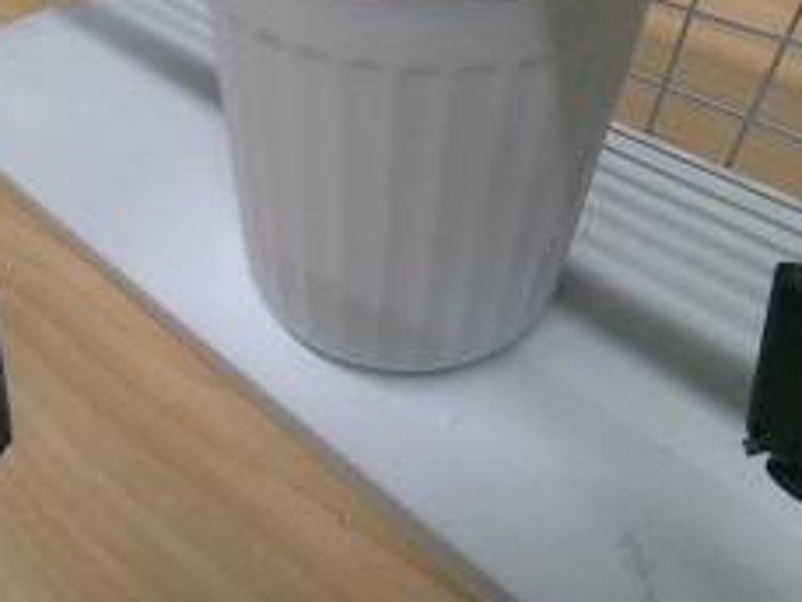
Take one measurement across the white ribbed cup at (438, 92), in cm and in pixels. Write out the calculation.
Real span ≈ 7.6 cm
Edge pixels: (222, 92), (618, 92)
Span in the image = 618 − 222 = 396 px
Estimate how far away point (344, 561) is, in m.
0.17
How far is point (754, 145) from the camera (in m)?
0.27
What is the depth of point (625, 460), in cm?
17.1
